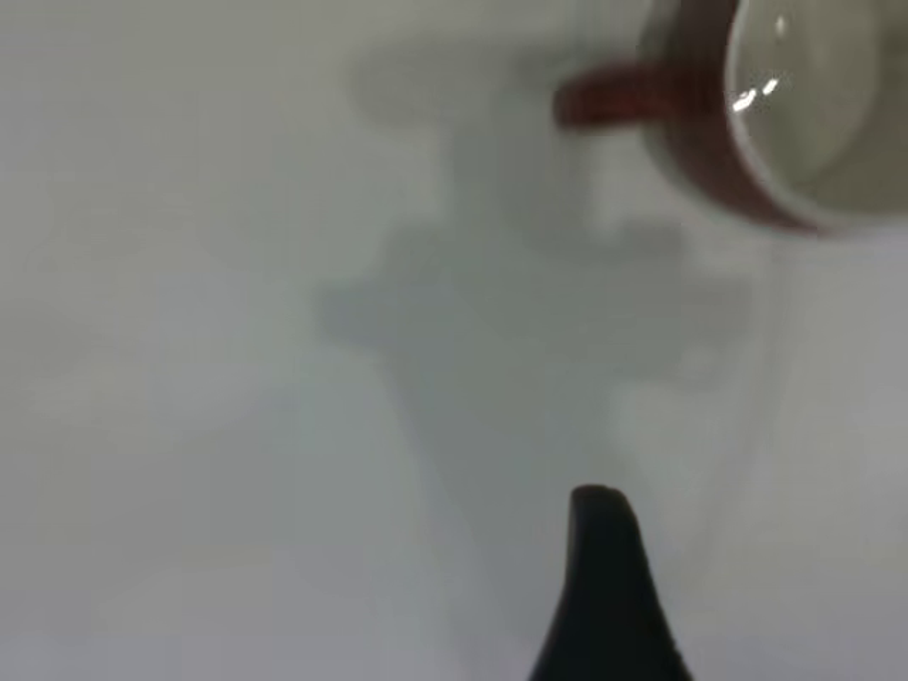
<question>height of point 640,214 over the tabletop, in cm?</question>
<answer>0.0 cm</answer>
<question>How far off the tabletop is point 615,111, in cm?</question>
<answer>1.9 cm</answer>
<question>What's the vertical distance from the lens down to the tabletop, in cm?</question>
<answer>32.8 cm</answer>
